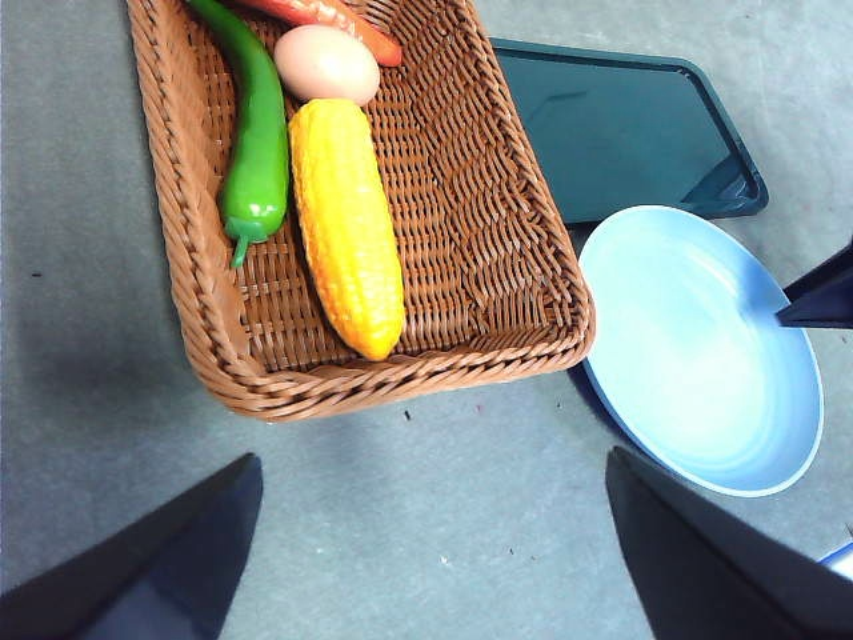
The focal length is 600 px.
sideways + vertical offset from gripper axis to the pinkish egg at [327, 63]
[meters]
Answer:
Move the gripper 0.061 m left and 0.087 m up.
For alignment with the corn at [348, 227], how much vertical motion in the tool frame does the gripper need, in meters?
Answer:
Roughly 0.013 m up.
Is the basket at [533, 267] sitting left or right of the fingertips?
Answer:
I'd say right.
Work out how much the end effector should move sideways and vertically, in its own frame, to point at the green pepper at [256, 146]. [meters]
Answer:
The in-plane displacement from the gripper axis to the green pepper at [256, 146] amounts to 0.089 m left and 0.047 m up.
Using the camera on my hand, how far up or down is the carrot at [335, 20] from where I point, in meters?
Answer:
Estimate: 0.110 m up.
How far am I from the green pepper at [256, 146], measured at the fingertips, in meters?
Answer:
0.225 m from the fingertips.
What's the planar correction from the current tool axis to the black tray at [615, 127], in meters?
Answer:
That's 0.143 m right and 0.046 m up.
